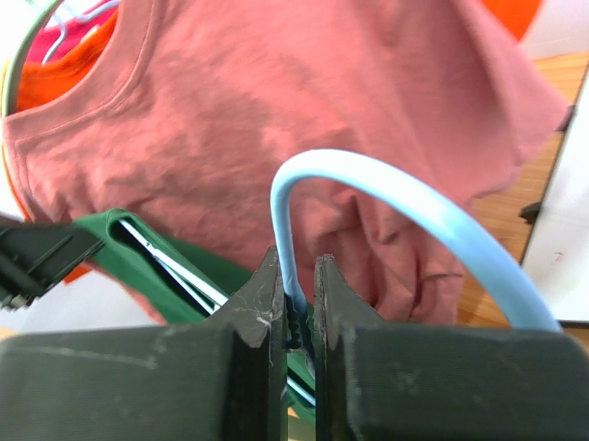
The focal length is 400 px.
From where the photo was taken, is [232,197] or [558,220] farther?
[558,220]

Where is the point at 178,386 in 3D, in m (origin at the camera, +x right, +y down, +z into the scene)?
(-0.009, 0.013, 0.032)

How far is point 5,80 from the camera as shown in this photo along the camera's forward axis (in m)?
0.301

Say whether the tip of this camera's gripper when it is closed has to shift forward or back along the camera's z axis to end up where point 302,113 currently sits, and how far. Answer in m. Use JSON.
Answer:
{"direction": "forward", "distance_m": 0.122}

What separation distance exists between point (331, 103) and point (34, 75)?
0.742 ft

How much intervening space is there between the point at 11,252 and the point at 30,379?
389 mm

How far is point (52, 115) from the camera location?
0.984ft

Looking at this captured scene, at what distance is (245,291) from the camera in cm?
10.5

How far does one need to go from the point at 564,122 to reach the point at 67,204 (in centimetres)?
57.6

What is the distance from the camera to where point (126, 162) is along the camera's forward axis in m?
0.326

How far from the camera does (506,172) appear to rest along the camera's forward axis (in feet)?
1.097

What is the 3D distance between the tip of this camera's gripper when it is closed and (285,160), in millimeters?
171

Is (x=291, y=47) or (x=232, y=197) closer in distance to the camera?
(x=291, y=47)

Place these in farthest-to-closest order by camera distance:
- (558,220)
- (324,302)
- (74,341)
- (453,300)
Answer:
(558,220), (453,300), (324,302), (74,341)

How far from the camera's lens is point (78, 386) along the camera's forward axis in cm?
3.2

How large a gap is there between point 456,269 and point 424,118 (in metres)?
0.139

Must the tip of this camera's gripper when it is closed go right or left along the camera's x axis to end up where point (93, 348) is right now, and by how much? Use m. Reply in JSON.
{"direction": "left", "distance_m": 0.021}

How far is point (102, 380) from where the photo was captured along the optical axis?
0.107 feet

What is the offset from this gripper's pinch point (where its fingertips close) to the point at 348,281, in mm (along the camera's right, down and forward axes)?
(54, 49, 274)

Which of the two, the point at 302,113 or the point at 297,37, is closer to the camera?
the point at 297,37

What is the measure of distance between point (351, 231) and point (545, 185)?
0.273 meters

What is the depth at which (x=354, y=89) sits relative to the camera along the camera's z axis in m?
0.250

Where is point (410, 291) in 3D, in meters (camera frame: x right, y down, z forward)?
(0.114, 0.069, 0.384)

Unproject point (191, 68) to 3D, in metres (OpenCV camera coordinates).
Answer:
(-0.070, -0.104, 0.270)

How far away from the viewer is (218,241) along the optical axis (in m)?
0.391

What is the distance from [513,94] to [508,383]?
0.894 ft

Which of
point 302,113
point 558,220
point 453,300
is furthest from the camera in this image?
point 558,220
